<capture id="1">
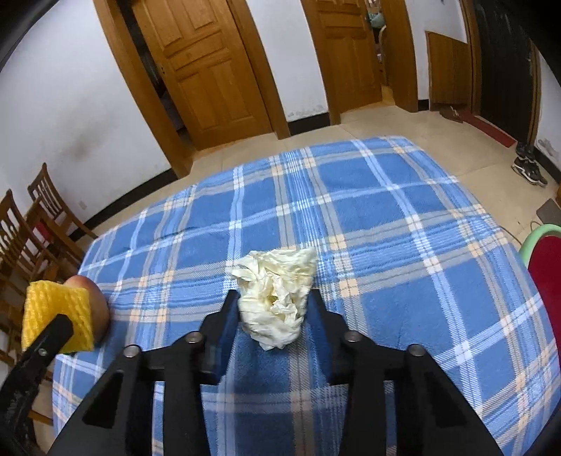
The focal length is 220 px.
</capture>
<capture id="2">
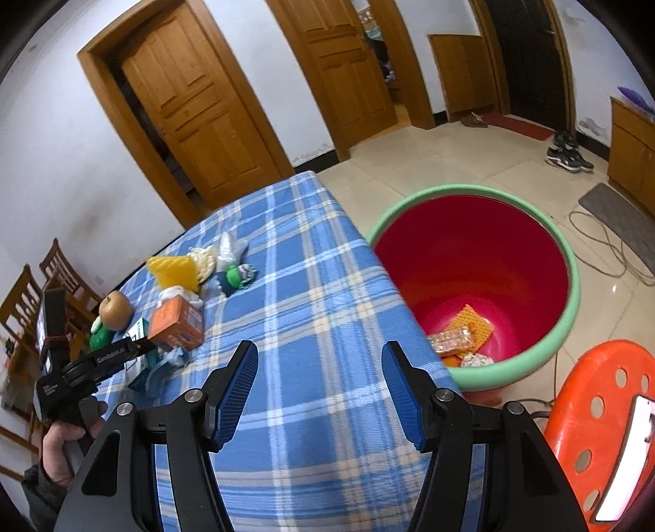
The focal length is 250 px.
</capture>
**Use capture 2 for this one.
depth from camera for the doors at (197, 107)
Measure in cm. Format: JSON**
{"value_cm": 147.5}

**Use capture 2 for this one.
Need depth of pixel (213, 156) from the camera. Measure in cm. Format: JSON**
{"value_cm": 181.7}

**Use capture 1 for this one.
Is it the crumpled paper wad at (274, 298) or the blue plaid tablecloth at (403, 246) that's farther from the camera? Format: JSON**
{"value": "blue plaid tablecloth"}

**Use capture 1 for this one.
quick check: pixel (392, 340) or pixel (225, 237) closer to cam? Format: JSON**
{"value": "pixel (392, 340)"}

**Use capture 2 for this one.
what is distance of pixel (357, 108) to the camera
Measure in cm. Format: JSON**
{"value_cm": 186.2}

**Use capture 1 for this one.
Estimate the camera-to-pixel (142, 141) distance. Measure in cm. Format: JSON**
{"value_cm": 133.3}

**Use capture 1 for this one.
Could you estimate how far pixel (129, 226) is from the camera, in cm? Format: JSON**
{"value_cm": 26.4}

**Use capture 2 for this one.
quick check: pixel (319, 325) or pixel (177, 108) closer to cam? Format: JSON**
{"value": "pixel (319, 325)"}

